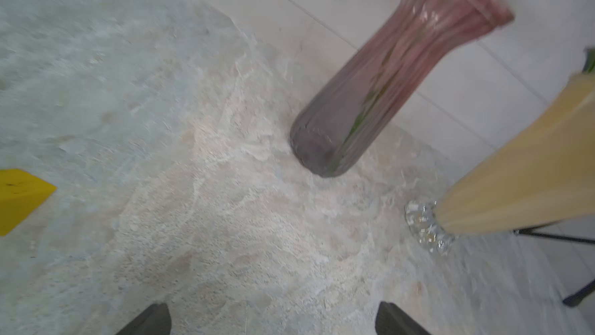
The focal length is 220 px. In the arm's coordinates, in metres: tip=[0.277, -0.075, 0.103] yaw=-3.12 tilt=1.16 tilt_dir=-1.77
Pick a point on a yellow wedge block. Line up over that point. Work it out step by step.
Yellow wedge block: pixel (13, 196)
Going straight down, the gripper lands at: (216, 330)
Offset right in the picture ≈ -0.138 m
Offset up in the picture ≈ 0.057 m
Picture right, in the arm's axes = (cos(yaw), sin(yaw)) = (cos(-3.12), sin(-3.12)) = (-1.000, -0.022)
Picture up, in the arm's axes = (-sin(yaw), cos(yaw)) = (0.022, -1.000)
Move = offset right × picture right + offset up × picture up = -0.138 × (-1.000, -0.022) + 0.057 × (0.022, -1.000) = (0.139, -0.054) m
Target = tip + move = (0.277, -0.075) + (0.139, -0.054) = (0.416, -0.129) m
Distance to move = √(0.139² + (-0.054)²) = 0.149 m
Lined up before moving (within 0.02 m)? 0.149 ≥ 0.02, so no
